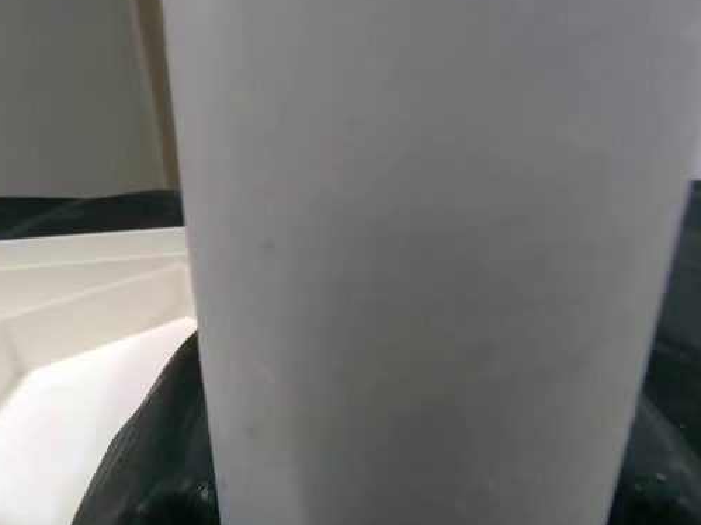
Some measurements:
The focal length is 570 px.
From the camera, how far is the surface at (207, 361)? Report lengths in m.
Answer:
That's 0.057 m.
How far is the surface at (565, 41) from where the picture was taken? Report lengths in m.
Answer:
Maybe 0.041 m.
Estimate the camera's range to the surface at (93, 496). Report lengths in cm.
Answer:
About 5.9 cm.
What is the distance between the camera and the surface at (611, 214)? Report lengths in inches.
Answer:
Maybe 1.9 in.
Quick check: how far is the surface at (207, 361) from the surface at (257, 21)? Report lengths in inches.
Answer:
My estimate is 1.3 in.
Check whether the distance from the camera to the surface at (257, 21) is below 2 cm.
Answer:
No.
